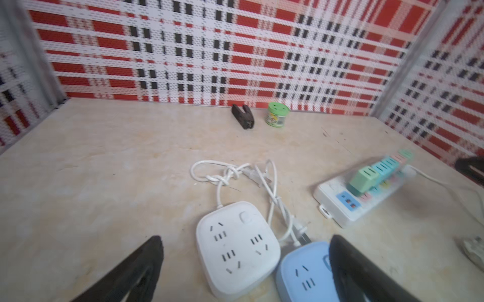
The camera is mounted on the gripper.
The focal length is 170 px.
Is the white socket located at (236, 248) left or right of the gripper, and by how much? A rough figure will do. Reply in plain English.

The TCP must translate sideways to align with the white socket located at (236, 248), by 0.01 meters to the left.

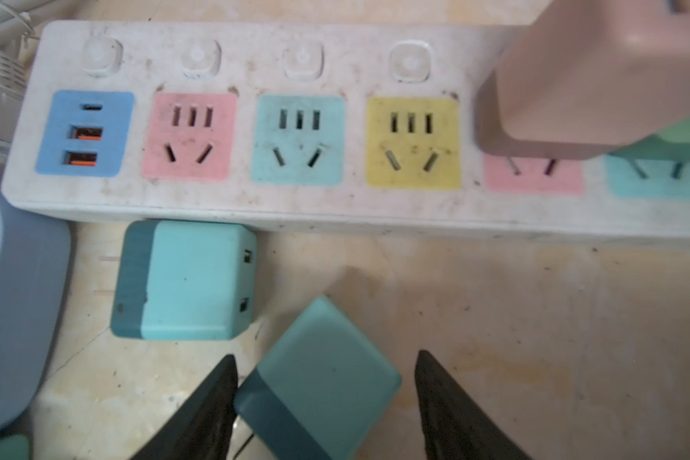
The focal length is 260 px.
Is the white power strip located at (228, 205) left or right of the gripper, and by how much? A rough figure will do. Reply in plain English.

The TCP must translate sideways to align with the white power strip located at (228, 205), by 0.03 meters to the left.

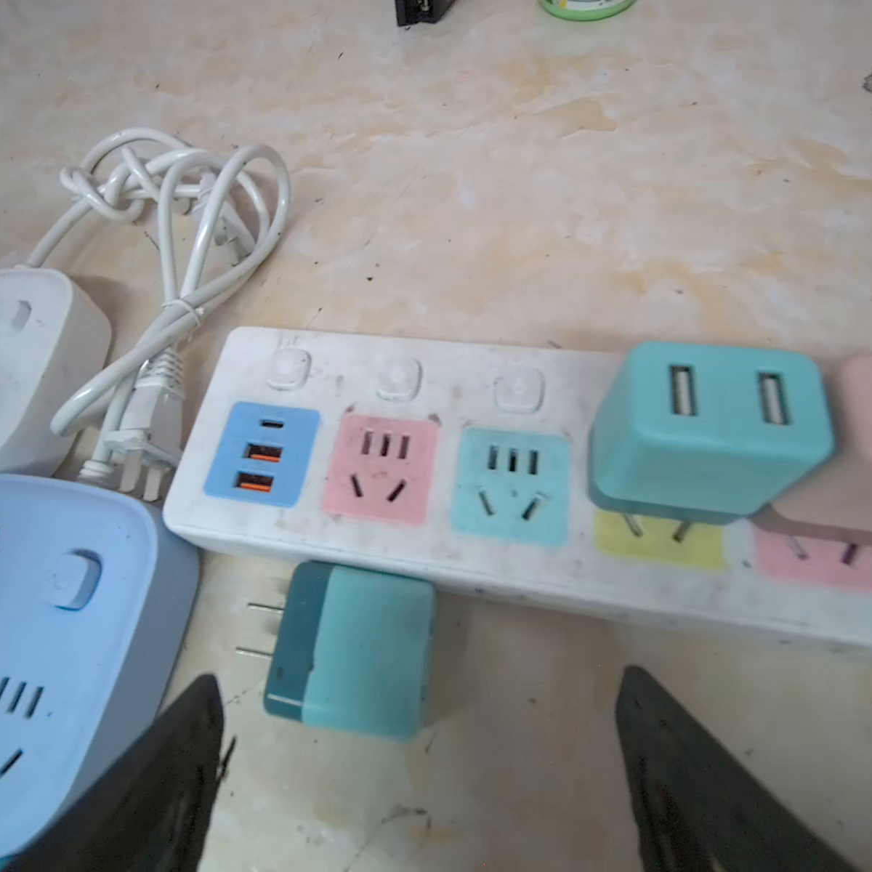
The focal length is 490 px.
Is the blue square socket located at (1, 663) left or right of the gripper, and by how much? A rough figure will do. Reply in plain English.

The TCP must translate sideways to align with the blue square socket located at (1, 663), by 0.12 meters to the left.

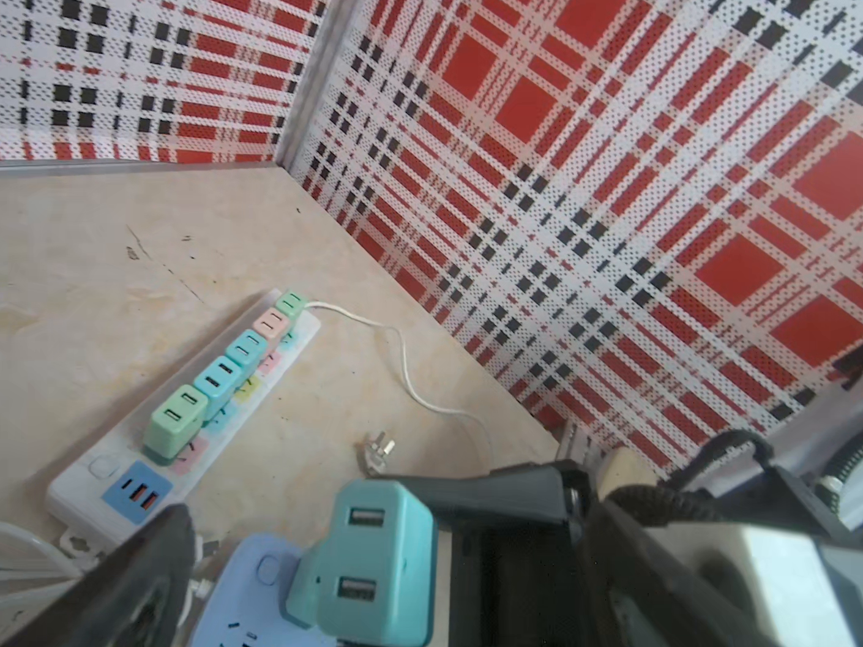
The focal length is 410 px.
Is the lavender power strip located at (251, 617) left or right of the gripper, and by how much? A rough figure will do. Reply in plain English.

The TCP must translate sideways to align with the lavender power strip located at (251, 617), by 0.10 meters to the left.

